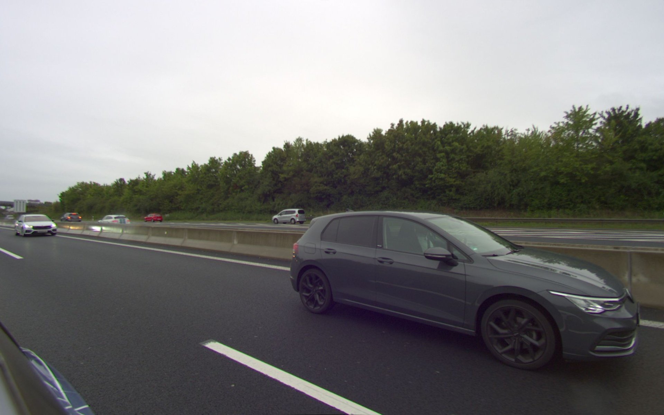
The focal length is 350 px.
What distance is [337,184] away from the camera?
49915 mm

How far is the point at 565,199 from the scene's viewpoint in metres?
33.3

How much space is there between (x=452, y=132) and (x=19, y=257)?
139ft

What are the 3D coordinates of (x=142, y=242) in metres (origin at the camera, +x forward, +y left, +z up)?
(16.82, 9.00, -1.70)

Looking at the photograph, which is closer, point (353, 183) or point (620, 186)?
point (620, 186)

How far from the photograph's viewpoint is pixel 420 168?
41464 millimetres

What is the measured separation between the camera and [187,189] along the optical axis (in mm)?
68587

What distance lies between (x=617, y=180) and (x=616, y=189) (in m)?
0.92

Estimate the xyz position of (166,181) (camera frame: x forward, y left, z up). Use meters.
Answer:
(77.18, 35.85, 5.52)

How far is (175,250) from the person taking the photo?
1378 cm

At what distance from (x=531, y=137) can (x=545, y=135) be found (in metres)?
2.00

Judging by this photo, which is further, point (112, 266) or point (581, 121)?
point (581, 121)

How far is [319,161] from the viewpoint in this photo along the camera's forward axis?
51555 mm

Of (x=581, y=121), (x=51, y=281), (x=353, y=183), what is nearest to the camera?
(x=51, y=281)

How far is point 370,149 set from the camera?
47660 mm

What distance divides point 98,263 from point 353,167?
41859 millimetres

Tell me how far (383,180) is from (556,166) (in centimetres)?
1939

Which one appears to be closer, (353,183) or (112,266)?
(112,266)

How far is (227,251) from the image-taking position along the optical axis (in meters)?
12.1

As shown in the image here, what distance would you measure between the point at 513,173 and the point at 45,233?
141ft

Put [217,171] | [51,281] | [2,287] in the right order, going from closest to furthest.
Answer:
1. [2,287]
2. [51,281]
3. [217,171]

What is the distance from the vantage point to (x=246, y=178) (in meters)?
71.9

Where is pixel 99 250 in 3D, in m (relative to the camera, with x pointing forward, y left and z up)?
(14.52, 9.57, -1.79)
